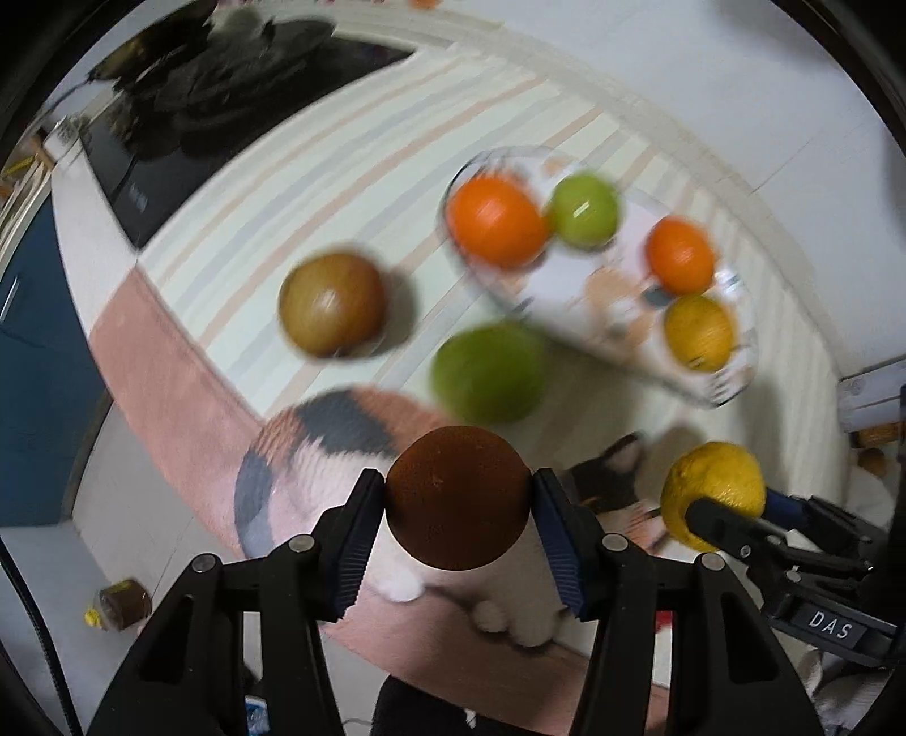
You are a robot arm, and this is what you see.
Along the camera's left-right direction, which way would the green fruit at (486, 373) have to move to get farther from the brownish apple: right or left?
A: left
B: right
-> B
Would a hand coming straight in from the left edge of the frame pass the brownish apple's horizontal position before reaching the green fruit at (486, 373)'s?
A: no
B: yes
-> B
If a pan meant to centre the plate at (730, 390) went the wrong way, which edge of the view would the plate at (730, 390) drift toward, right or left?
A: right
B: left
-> A
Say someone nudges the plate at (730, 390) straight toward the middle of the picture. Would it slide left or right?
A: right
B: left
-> B
